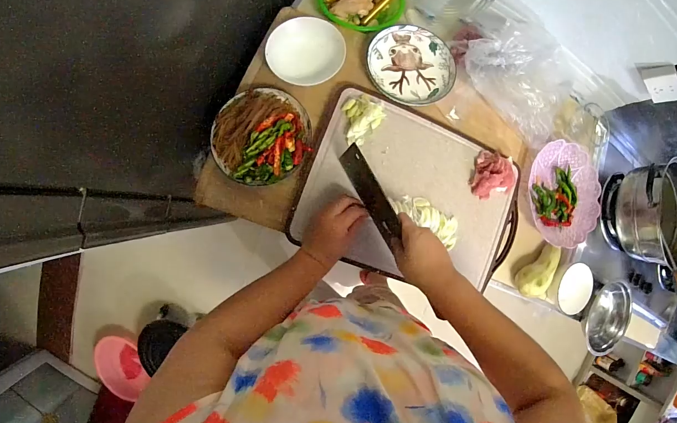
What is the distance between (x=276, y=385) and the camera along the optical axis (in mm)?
248

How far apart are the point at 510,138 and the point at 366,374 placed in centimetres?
59.0

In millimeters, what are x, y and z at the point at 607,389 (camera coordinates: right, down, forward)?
(1492, 961, 1243)

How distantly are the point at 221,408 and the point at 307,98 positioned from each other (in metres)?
0.528

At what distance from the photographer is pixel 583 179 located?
26.43 inches

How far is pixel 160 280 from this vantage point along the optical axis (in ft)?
4.535

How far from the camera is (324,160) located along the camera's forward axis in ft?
1.909

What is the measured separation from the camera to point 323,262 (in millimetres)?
523

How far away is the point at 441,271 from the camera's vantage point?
42.5cm

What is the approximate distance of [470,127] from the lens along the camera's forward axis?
2.082ft

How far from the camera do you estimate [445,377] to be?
27.4 cm

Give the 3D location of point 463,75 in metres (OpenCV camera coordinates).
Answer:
(0.245, -0.275, 0.608)

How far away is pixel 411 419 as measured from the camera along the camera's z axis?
235mm

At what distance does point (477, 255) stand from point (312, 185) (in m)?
0.342

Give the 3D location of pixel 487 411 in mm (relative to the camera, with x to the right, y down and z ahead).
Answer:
(132, 176, 242)
